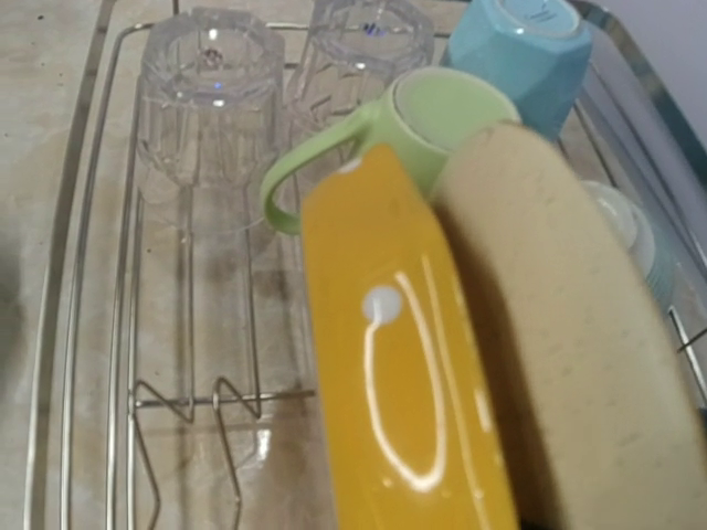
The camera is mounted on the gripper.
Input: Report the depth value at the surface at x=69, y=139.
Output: 0.342 metres
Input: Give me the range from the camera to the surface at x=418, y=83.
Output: 0.230 metres
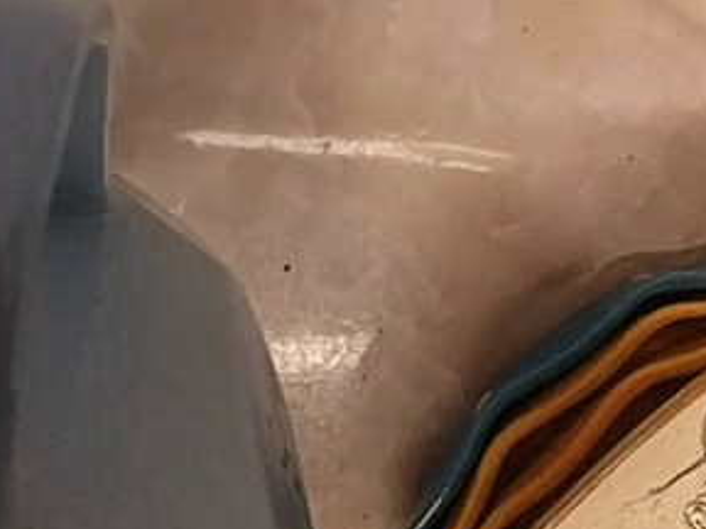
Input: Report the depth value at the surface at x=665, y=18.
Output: 0.217 metres
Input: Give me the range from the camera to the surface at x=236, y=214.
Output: 0.214 metres
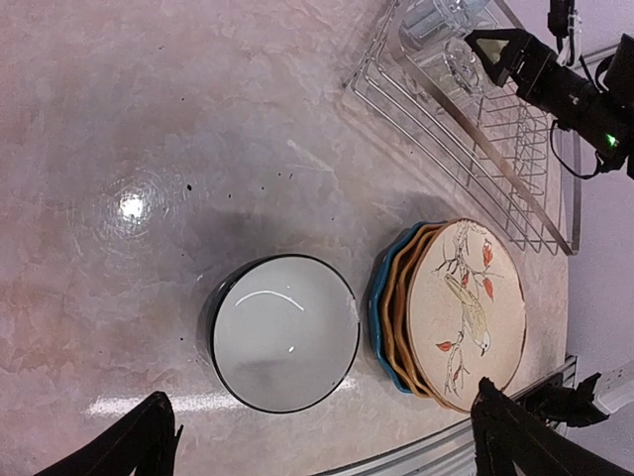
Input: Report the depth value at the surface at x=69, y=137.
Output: 0.218 metres
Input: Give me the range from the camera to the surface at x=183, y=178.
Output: 0.264 metres
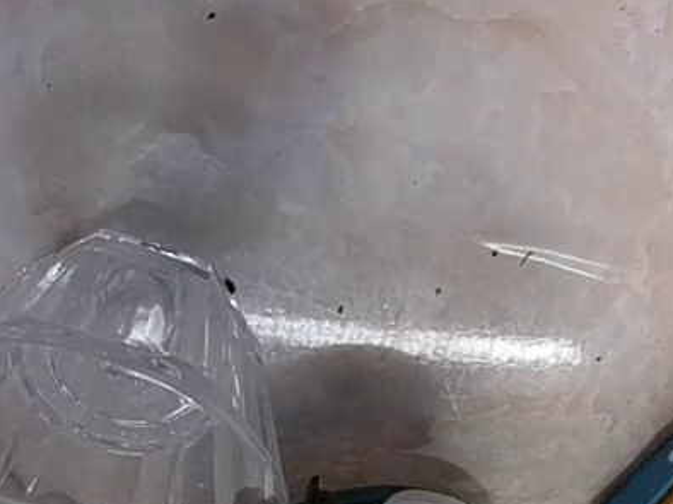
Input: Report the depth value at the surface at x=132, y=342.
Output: 0.169 metres
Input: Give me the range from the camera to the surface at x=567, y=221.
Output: 0.183 metres
